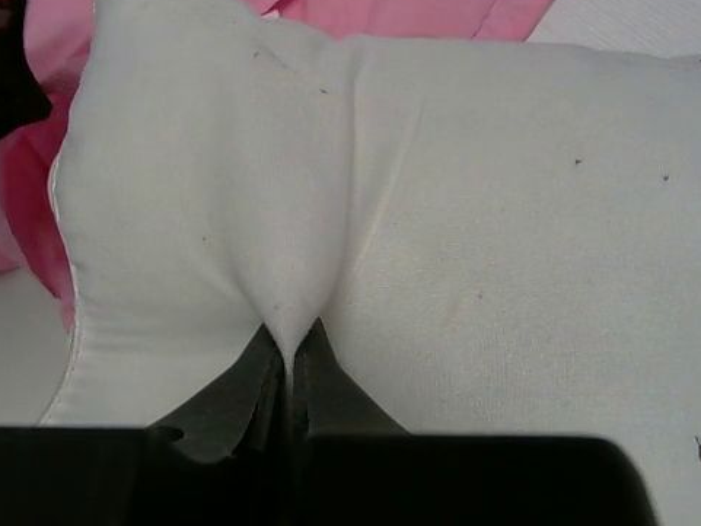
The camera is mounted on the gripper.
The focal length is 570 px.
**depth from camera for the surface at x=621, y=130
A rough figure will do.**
Roughly 22 cm from the viewpoint.

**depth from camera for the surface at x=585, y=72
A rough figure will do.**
Roughly 23 cm from the viewpoint.

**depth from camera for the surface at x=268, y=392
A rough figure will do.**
Roughly 9 cm from the viewpoint.

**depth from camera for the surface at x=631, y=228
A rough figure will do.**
Roughly 21 cm from the viewpoint.

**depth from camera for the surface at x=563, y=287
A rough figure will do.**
Roughly 19 cm from the viewpoint.

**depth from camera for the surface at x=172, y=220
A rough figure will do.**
Roughly 16 cm from the viewpoint.

